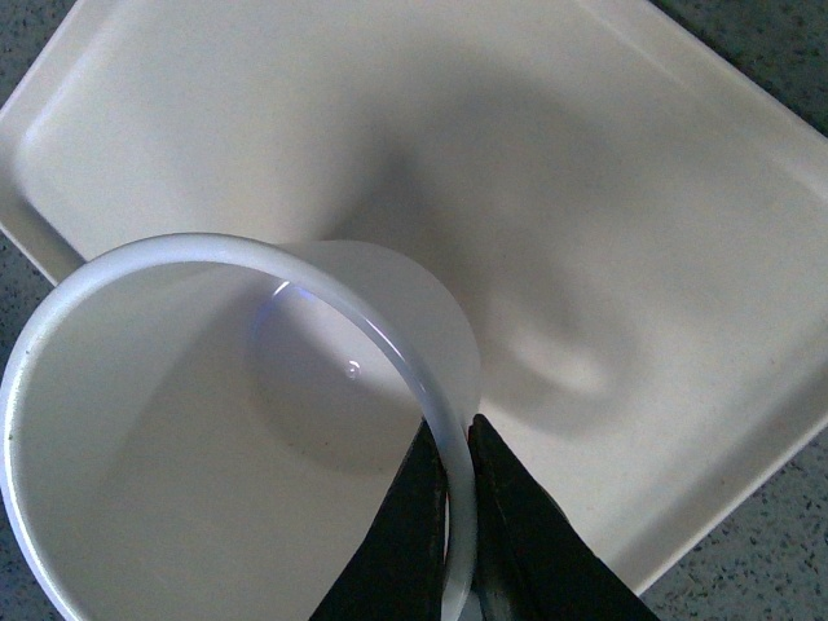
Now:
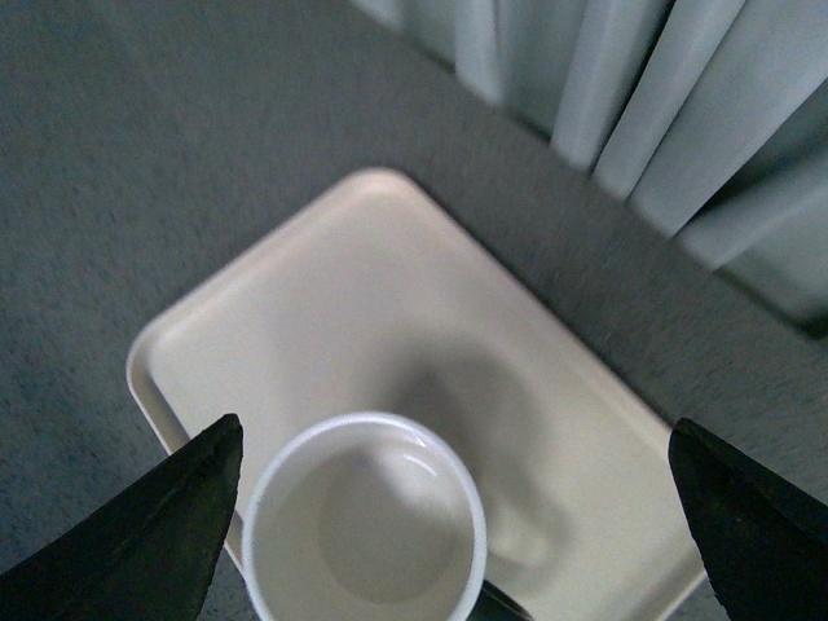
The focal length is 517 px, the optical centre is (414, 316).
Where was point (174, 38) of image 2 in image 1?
out of view
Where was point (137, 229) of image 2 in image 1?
out of view
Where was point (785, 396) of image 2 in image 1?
out of view
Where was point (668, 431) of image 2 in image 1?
[824, 151]
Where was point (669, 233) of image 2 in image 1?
out of view
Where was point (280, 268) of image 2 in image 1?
out of view
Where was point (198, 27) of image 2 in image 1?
out of view
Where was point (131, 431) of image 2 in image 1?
[25, 281]
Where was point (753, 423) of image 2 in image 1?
out of view
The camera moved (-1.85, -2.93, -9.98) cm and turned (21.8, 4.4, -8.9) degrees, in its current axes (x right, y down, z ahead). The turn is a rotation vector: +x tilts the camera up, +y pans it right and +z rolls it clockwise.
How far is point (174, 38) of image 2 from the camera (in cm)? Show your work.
In image 1: out of view, so can't triangulate
Depth ≈ 43.2 cm
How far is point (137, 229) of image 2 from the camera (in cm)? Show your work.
In image 1: out of view, so can't triangulate
Depth ≈ 35.6 cm
